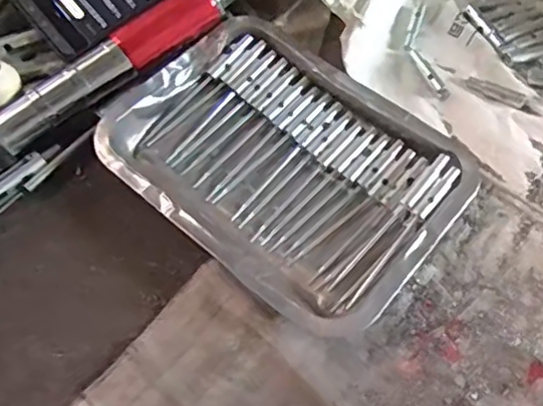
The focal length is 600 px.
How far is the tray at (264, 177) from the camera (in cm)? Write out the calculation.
Opposite edges: (158, 71), (414, 275)
True size ≈ 25.0 cm
Size in the image = √((414 − 158)² + (275 − 71)²) = 327 px
Distance from the camera = focal length × true size / size in the image = 600 × 25.0 / 327 = 45.9 cm
